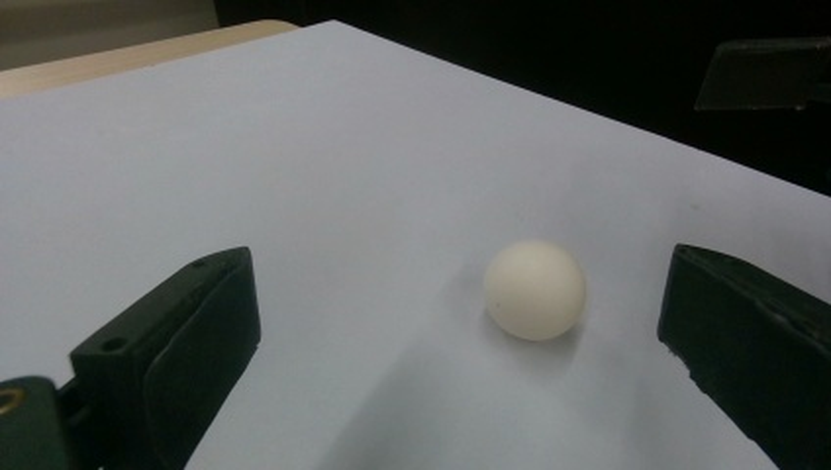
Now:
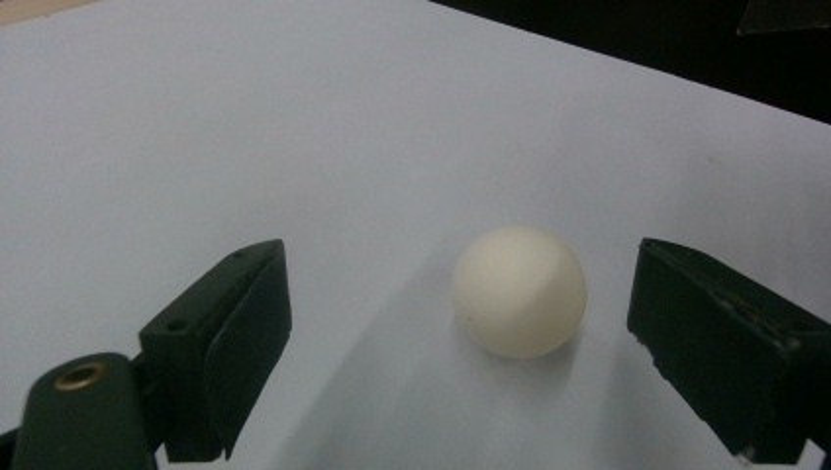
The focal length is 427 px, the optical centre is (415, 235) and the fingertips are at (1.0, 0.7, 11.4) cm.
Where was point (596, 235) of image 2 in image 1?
[598, 257]
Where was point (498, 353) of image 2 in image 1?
[518, 334]
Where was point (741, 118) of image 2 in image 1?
[722, 174]
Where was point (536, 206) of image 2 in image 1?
[548, 233]
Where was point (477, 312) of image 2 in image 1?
[504, 299]
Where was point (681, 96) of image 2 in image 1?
[671, 154]
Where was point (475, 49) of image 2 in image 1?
[493, 107]
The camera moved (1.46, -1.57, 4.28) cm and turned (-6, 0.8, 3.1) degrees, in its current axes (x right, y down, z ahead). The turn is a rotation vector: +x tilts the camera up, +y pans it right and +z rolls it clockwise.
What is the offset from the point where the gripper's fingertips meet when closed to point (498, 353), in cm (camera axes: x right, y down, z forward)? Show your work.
In image 1: (518, 334)
Lens distortion: small
Without the rotation = (518, 334) rotated by (6, -0.8, -3.1) degrees = (514, 282)
Shift in y = 282 − 353 = -71 px
Pixels from centre = 282 − 235 = 47 px
Depth = (focal length × move down − pixels from centre × move ahead) / shift = (427 × (-1.57) − 47 × 4.28) / (-71) = (-670.39 − 201.16) / (-71) = -871.55 / (-71) = 12.3 cm
Right of the camera = (x − centre x) × depth / focal length = (498 − 415) × 12.3 / 427 = 2.4 cm
Down from the camera = (y − centre y) × depth / focal length = (353 − 235) × 12.3 / 427 = 3.4 cm
Offset = (right, down, depth) − fingertips = (2.4, 3.4, 12.3) − (1.0, 0.7, 11.4) = (1.4, 2.7, 0.9) cm
Would the fingertips close on that exact spot? no
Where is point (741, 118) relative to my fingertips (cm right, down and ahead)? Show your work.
In image 1: (722, 174)
Lens distortion: small
Without the rotation = (722, 174) rotated by (6, -0.8, -3.1) degrees = (715, 112)
Shift in x = 715 − 741 = -26 px
Pixels from centre = 715 − 415 = 300 px
Depth = (focal length × move right − pixels from centre × move ahead) / shift = (427 × 1.46 − 300 × 4.28) / (-26) = (623.42 − 1284) / (-26) = -660.58 / (-26) = 25.4 cm
Right of the camera ≈ 19.7 cm
Down from the camera ≈ -7.0 cm
Offset = (right, down, depth) − fingertips = (19.7, -7.0, 25.4) − (1.0, 0.7, 11.4) = (18.7, -7.7, 14.0) cm
Would the fingertips close on that exact spot? no
